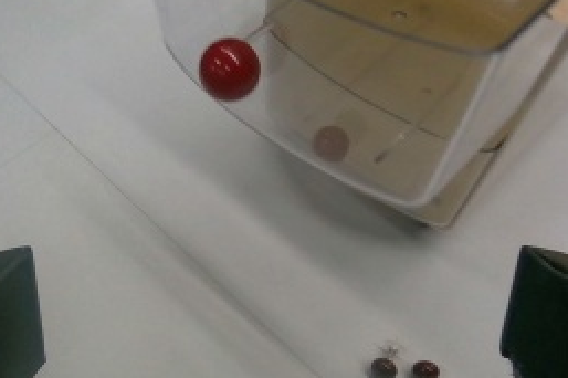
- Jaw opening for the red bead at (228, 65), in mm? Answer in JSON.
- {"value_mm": 17}
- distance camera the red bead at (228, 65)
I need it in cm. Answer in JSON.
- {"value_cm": 13.0}
